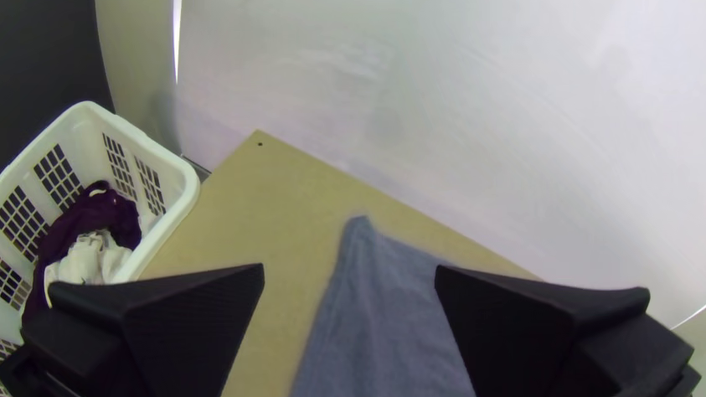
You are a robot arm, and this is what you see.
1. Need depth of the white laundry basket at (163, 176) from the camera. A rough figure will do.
The camera sees the white laundry basket at (163, 176) at a depth of 14 in.
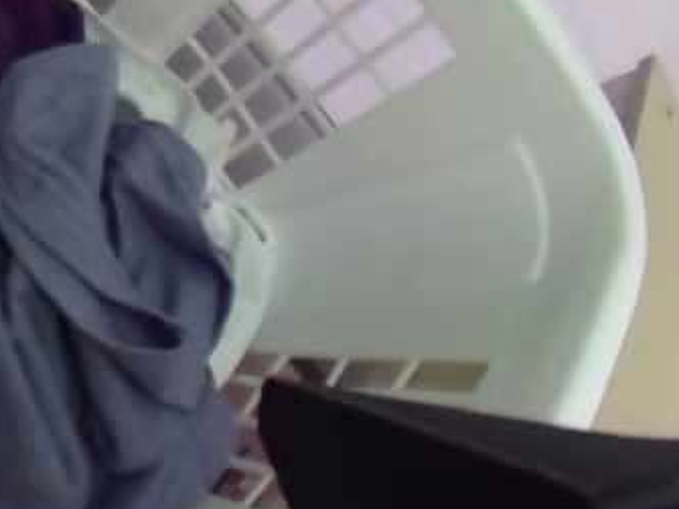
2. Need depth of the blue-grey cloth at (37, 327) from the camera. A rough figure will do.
The camera sees the blue-grey cloth at (37, 327) at a depth of 9 in.
